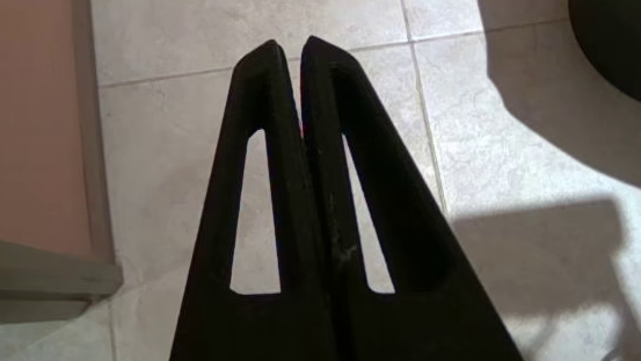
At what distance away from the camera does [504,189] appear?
704 mm

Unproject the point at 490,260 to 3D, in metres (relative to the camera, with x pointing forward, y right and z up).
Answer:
(0.693, 0.144, -0.068)

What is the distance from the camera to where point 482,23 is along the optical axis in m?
0.74

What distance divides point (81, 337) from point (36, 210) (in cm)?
22.6

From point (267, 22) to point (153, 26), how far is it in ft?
0.36

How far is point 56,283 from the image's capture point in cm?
45.7

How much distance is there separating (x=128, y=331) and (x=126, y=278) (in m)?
0.05

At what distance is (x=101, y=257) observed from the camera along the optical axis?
60.7cm

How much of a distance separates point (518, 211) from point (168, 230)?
0.31m

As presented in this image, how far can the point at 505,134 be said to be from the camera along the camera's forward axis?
0.71 m

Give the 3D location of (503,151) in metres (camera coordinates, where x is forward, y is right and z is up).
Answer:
(0.711, 0.162, 0.028)

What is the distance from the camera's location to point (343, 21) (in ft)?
2.39

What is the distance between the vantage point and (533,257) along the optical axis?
694 mm

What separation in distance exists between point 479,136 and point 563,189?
86 millimetres

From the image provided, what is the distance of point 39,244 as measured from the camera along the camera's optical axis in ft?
1.52

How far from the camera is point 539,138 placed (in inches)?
28.15

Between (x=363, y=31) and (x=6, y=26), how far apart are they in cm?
37.2

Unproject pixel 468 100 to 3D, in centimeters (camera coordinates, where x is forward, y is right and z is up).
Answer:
(72.0, 13.4, 7.5)
